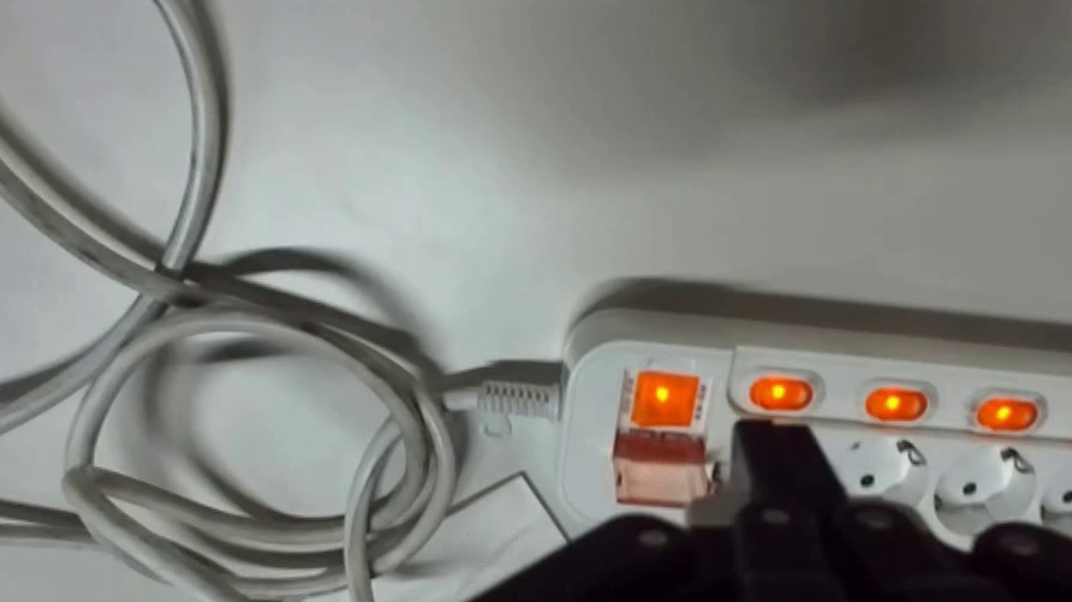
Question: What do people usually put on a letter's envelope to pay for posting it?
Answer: A postage stamp

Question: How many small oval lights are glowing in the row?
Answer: Three oval lights

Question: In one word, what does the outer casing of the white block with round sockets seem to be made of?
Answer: Plastic

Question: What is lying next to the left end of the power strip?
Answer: A loosely coiled pale cable is lying next to the left end of the power strip.

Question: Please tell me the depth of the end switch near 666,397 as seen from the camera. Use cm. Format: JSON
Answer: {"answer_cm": 30.7}

